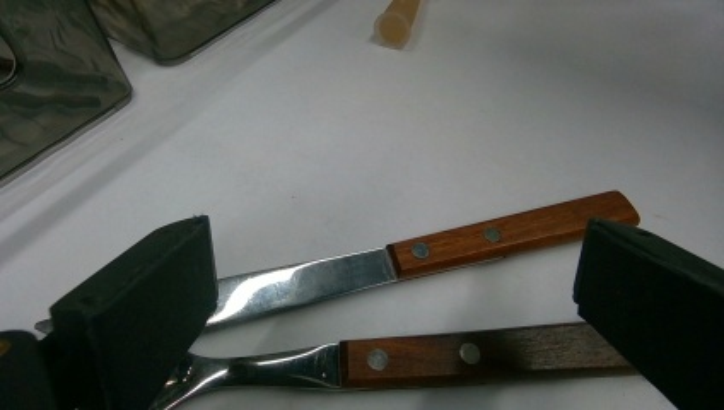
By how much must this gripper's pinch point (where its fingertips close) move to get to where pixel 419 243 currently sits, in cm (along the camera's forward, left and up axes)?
(1.5, -1.0, -0.6)

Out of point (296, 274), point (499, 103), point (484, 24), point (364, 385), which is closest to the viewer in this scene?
point (364, 385)

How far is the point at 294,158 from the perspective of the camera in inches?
6.27

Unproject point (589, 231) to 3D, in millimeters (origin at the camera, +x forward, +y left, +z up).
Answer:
(82, -51, -6)

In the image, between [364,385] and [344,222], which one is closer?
[364,385]

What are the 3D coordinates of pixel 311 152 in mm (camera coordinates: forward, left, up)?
(162, 22, 23)

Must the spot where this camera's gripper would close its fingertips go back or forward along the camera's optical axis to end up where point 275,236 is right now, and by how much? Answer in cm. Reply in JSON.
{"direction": "forward", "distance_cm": 2.2}

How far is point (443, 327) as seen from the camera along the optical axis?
12.0 cm

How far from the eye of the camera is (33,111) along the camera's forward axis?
141 mm

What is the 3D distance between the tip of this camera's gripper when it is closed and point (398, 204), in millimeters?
36

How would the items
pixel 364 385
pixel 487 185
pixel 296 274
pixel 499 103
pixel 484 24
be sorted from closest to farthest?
pixel 364 385, pixel 296 274, pixel 487 185, pixel 499 103, pixel 484 24

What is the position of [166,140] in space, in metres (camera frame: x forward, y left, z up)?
(0.160, 0.085, 0.028)

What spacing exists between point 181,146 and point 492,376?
0.147 metres

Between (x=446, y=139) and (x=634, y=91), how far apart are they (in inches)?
4.82

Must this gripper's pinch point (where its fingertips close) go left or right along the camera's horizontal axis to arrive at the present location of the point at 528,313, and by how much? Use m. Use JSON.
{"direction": "right", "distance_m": 0.046}

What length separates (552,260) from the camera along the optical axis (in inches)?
5.41

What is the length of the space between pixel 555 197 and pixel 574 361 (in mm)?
72

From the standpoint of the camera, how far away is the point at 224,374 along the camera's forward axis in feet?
0.340

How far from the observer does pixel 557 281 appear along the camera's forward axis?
5.21 inches

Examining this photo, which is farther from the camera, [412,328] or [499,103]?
[499,103]

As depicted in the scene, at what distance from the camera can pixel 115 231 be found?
13.2 cm

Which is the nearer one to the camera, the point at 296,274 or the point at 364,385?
the point at 364,385

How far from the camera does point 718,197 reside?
0.530ft

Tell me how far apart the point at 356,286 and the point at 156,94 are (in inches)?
5.39

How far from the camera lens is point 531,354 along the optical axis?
4.18 inches

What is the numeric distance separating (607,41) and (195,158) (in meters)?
0.256

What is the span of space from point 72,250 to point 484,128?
175 millimetres
